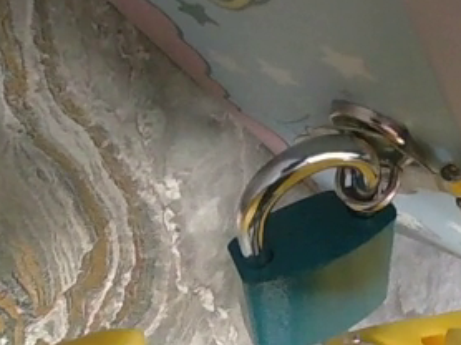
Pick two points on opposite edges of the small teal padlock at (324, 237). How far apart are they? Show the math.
True size ≈ 2.5 cm
Edges: (234, 260), (393, 221)
Size in the image = √((393 − 234)² + (260 − 221)²) = 164 px
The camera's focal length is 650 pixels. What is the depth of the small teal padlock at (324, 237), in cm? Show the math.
Depth = focal length × true size / size in the image = 650 × 2.5 / 164 = 9.9 cm
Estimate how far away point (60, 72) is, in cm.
9.8
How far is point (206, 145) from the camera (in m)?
0.130
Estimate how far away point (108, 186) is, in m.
0.112
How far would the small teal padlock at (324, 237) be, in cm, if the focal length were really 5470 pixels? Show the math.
Depth = focal length × true size / size in the image = 5470 × 2.5 / 164 = 83.4 cm
